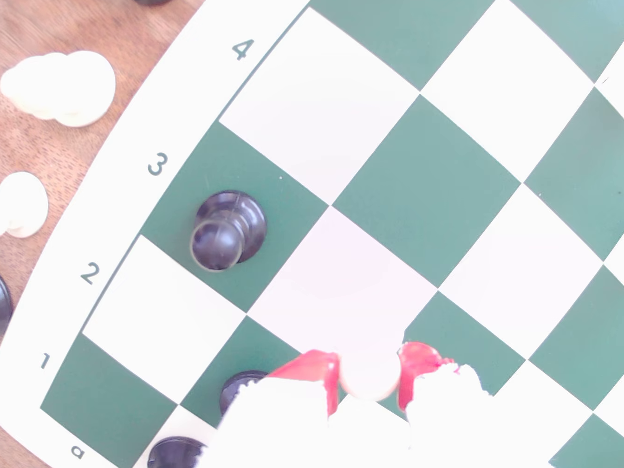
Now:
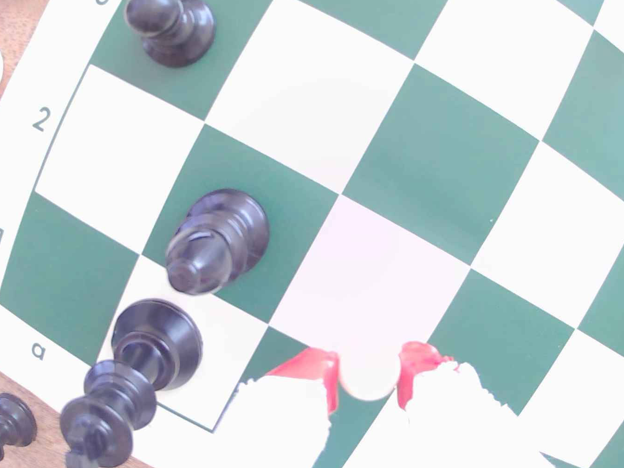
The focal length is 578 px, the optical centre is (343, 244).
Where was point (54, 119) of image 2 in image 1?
[103, 276]
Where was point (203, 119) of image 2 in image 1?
[246, 310]
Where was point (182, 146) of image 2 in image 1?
[225, 329]
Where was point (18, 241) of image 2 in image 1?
[64, 368]
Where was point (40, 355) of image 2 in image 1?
[78, 455]
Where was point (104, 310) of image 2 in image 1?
[142, 437]
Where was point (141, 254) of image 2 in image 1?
[179, 404]
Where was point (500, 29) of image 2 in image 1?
[522, 261]
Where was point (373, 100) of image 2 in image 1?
[397, 317]
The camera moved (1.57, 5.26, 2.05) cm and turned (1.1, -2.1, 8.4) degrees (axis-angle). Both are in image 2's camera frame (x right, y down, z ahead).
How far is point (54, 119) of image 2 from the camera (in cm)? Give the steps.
Same point in image 1: (103, 276)
Lens distortion: too large to triangulate
Estimated depth ≈ 12.6 cm
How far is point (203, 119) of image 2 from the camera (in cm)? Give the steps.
Same point in image 1: (246, 310)
Lens distortion: too large to triangulate
Estimated depth ≈ 12.8 cm
